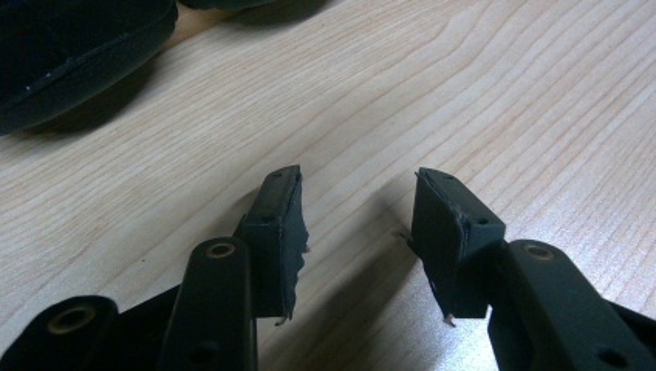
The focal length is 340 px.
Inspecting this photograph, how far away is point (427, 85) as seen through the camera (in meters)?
0.134

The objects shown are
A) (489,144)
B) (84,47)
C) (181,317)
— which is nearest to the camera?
(181,317)

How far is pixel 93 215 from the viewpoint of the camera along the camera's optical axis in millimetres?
108

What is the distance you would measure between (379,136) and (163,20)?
0.269ft

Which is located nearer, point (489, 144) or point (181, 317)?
point (181, 317)

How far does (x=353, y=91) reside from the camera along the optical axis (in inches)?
5.17

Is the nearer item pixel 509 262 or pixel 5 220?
pixel 509 262

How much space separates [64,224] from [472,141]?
14.3 centimetres

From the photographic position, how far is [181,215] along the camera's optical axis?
10.9 centimetres

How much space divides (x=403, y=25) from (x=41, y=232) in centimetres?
15.5

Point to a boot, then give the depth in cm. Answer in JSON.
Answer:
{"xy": [70, 53], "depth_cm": 8.8}

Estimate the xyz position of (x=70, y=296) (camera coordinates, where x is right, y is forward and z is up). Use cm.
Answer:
(-7.7, 9.9, -3.3)

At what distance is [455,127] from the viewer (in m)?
0.127

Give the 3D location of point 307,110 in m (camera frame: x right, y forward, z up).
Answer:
(-0.008, 0.127, 0.029)

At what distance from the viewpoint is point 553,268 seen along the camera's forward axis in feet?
0.206

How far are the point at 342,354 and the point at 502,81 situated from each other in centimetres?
12.1

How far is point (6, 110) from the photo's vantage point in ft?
0.292

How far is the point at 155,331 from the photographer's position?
0.204 feet
